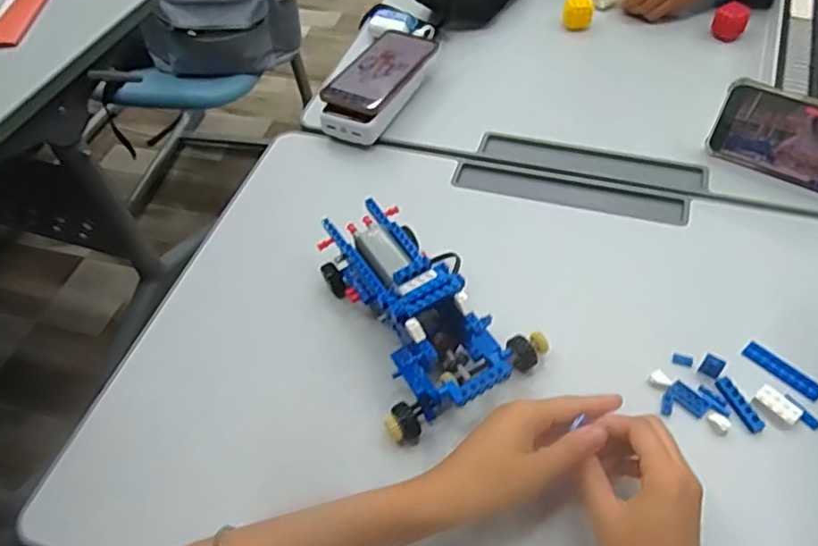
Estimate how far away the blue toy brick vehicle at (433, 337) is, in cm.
50.7
